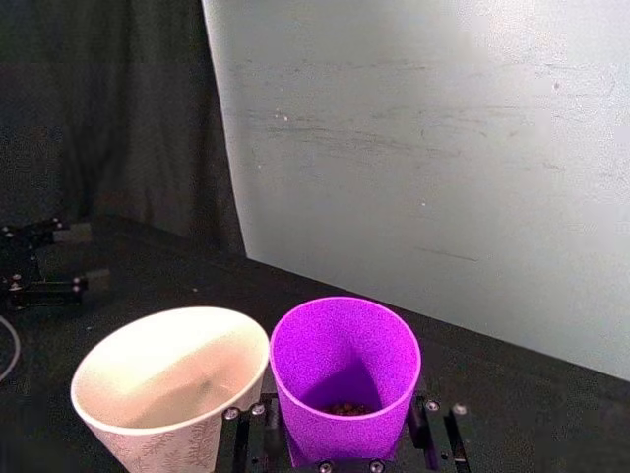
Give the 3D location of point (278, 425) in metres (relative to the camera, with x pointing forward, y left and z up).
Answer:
(0.135, 0.013, -0.066)

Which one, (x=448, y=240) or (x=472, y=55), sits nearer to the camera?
(x=472, y=55)

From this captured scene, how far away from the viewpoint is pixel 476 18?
592 mm

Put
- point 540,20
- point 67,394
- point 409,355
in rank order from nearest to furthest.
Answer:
point 409,355 → point 67,394 → point 540,20

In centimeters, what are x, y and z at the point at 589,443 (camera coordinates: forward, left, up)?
(30.6, -21.9, -16.5)

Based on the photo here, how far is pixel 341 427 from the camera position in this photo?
11.7cm

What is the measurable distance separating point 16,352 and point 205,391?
0.243 meters

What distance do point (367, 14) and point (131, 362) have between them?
2.189ft

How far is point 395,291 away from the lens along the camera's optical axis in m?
0.836

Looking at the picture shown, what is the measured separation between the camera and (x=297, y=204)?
2.994 feet

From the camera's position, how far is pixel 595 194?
57.7cm

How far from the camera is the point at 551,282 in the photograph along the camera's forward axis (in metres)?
0.651

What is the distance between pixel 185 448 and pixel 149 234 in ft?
1.808

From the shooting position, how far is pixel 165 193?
3.026ft

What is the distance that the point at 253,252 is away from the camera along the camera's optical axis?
105.9 centimetres

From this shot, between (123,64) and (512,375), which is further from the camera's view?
(123,64)

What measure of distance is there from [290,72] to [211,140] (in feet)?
0.765

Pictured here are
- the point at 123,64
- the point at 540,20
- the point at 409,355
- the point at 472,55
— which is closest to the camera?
the point at 409,355

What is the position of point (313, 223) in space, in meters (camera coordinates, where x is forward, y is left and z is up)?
(0.902, 0.002, 0.032)

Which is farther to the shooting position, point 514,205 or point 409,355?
point 514,205

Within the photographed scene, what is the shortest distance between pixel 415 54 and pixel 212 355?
1.925 feet

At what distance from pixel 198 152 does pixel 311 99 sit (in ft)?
0.964

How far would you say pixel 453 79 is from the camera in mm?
638
